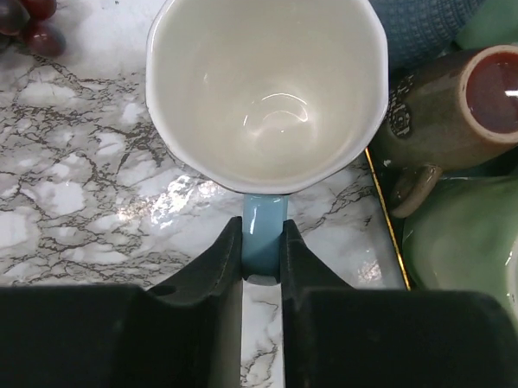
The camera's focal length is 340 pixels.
<question>If your eyes travel down the frame, which of the handle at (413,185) or the light blue mug at (268,66) is the final one they meet?</question>
<answer>the handle</answer>
<question>Suppose the light blue mug at (268,66) and the handle swapped spots. In the image, which side of the handle would the light blue mug at (268,66) then be on: right or left?</question>
<answer>right</answer>
<question>A graduated filter darkens the photo progressively toward its top edge. Which of the light blue mug at (268,66) or the pale green mug at (479,236) gets darkened more?</question>
<answer>the light blue mug</answer>
<question>Should a gripper that must stay clear of the handle avoid moving left from the light blue mug at (268,66), as seen by the camera?</question>
<answer>no</answer>
<question>Relative to the gripper, which way, right or left in the camera view, is the pale green mug at (479,236)'s sideways misalignment?</question>
<answer>right</answer>
